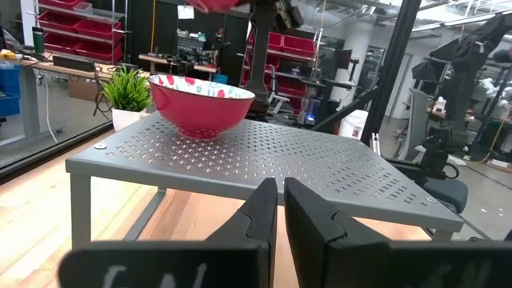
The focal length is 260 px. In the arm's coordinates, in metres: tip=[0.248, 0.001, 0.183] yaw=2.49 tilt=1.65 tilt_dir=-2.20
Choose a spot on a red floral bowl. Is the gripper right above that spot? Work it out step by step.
Red floral bowl: at (205, 106)
Where the gripper would land: below the picture
Offset right in the picture: about -0.064 m
Offset up in the picture: about 0.143 m
Picture right, in the arm's axes = (cos(yaw), sin(yaw)) = (cos(2.49), sin(2.49)) = (-0.795, 0.606)
Picture up, in the arm's axes = (-sin(yaw), cos(yaw)) = (-0.606, -0.795)
Move = offset right * picture right + offset up * picture up = -0.064 * (-0.795, 0.606) + 0.143 * (-0.606, -0.795) = (-0.036, -0.152) m
New position = tip + move = (0.248, 0.001) + (-0.036, -0.152) = (0.212, -0.151) m
Length of the move = sqrt((-0.036)^2 + (-0.152)^2) = 0.156 m
Lined up (within 0.02 m)? 0.156 >= 0.02, so no
